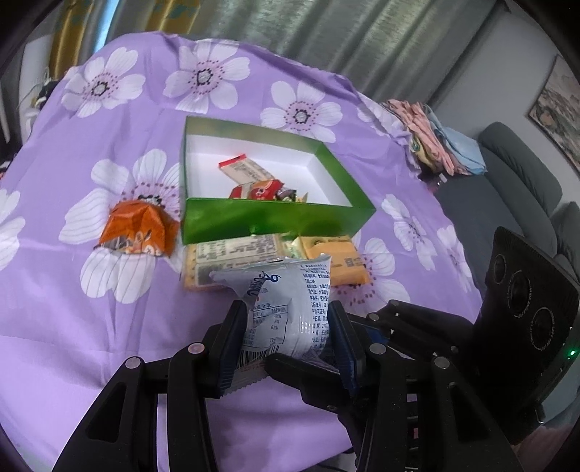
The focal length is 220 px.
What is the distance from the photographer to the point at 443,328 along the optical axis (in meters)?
0.12

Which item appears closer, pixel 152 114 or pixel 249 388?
pixel 249 388

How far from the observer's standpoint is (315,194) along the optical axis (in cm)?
40.4

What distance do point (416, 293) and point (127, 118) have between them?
26.06 inches

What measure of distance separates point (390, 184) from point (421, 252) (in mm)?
288

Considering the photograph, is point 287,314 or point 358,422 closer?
point 358,422

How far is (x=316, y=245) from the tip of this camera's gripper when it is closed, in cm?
15.8

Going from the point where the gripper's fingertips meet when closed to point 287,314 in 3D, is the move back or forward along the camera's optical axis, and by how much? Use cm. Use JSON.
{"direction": "back", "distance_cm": 2.9}

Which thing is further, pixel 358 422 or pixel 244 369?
pixel 244 369

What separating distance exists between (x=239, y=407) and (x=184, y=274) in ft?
0.43

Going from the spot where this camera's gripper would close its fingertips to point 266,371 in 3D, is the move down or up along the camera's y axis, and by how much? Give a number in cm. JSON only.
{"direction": "down", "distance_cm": 2.6}

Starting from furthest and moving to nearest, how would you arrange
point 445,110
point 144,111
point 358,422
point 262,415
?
point 445,110 > point 144,111 > point 262,415 > point 358,422

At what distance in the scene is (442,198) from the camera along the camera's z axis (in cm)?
70.3

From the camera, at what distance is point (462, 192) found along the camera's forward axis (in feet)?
2.18

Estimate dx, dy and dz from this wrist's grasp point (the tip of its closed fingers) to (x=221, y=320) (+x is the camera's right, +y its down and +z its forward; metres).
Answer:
(-0.063, 0.033, 0.068)

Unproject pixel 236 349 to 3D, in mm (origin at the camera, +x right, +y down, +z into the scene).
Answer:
(-23, 44, 89)

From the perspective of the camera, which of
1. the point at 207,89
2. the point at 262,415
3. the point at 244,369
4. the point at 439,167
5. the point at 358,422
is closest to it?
the point at 358,422

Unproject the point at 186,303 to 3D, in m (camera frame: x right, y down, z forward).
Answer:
(-0.097, 0.053, 0.193)

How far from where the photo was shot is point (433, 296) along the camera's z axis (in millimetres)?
384

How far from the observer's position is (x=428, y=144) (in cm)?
63.5

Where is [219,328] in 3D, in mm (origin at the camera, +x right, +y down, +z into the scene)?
(-31, 36, 92)

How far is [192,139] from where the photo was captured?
1.020ft

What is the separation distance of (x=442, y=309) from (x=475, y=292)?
0.39 m

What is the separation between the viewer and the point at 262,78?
0.47 meters

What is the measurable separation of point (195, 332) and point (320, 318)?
0.13 metres

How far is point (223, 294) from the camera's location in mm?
216

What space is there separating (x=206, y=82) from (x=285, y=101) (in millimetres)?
223
